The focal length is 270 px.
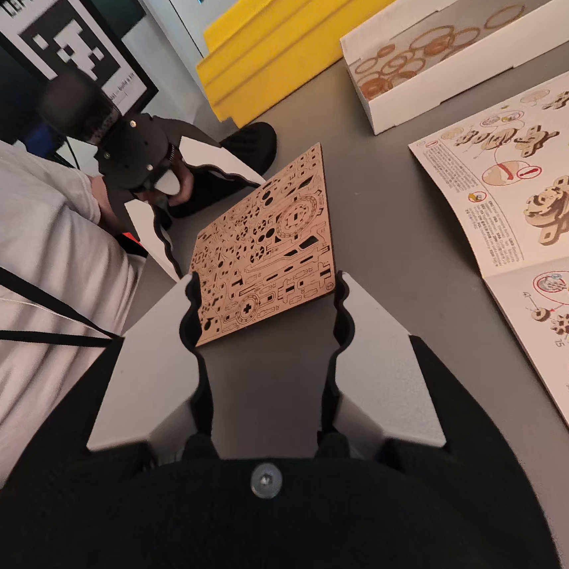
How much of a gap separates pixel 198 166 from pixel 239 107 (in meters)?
0.22

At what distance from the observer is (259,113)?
44.1 cm

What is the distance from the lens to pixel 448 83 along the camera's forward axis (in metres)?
0.24

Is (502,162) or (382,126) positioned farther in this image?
(382,126)

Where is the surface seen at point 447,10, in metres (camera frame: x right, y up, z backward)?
(0.186, 0.315, -0.334)

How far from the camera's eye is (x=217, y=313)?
23.1cm

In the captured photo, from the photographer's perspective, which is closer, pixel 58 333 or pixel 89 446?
pixel 89 446

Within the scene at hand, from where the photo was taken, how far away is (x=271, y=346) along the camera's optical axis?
203 millimetres

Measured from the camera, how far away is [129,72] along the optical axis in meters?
0.75

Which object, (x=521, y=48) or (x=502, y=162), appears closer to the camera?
(x=502, y=162)

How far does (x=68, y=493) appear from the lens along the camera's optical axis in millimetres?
48

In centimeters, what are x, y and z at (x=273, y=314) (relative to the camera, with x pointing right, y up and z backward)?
(-0.8, -2.1, -18.0)

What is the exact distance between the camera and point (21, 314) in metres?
0.25

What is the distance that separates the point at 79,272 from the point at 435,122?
0.40 metres

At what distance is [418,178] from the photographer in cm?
22.5

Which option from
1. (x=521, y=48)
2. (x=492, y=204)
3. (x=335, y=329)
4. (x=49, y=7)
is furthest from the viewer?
(x=49, y=7)

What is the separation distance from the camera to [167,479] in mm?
48

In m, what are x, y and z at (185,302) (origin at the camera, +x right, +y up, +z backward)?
(-0.040, -0.008, -0.104)

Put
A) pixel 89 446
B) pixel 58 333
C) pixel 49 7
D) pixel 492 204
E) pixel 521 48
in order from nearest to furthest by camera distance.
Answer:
pixel 89 446, pixel 492 204, pixel 521 48, pixel 58 333, pixel 49 7

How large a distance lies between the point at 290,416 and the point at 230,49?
453mm

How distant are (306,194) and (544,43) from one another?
217 mm

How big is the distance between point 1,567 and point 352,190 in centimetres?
27.3

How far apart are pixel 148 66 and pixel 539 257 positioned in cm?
290.6
